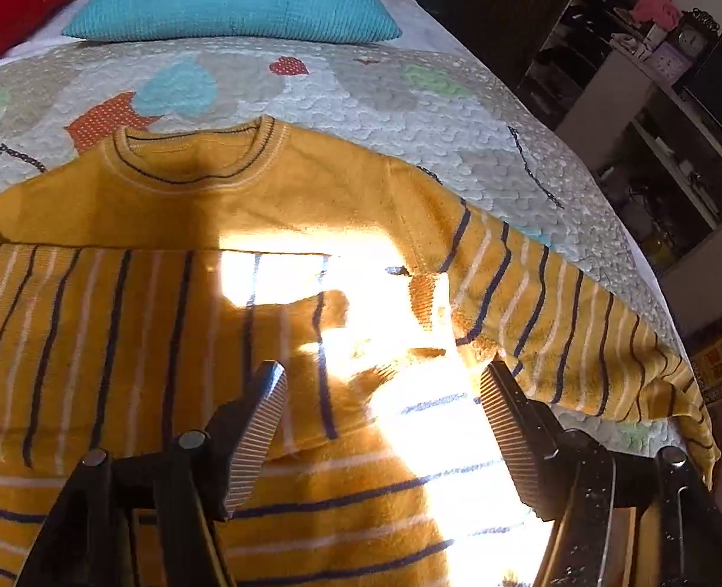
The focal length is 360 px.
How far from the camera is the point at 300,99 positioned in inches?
12.34

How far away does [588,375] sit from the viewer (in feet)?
0.755

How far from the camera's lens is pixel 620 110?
1.128 m

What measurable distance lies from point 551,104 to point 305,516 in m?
2.296

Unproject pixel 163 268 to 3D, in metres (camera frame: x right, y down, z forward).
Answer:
(-0.115, -0.013, 0.188)

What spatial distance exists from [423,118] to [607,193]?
1.456 m

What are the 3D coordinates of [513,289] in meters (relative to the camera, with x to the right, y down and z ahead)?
(0.112, -0.002, 0.252)

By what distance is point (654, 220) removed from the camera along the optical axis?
1.110 meters

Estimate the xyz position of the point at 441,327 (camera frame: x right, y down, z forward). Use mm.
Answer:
(46, 20, 205)

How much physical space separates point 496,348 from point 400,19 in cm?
66.7

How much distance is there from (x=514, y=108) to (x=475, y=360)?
40.9cm

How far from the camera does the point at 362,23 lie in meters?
0.363

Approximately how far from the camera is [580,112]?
4.365 ft

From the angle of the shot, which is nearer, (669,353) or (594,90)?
(669,353)

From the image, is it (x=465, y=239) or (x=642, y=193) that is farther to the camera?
(x=642, y=193)

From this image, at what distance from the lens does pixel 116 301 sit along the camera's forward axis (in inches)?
6.67

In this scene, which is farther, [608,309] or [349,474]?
[608,309]

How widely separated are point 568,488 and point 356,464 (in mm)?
129

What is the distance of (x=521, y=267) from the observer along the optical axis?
259 mm

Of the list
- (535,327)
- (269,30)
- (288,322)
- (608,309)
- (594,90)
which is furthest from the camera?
(594,90)

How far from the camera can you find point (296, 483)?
0.523 feet

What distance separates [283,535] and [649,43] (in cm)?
215.9

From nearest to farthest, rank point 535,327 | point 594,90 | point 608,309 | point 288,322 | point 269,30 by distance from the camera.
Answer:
point 288,322
point 535,327
point 608,309
point 269,30
point 594,90
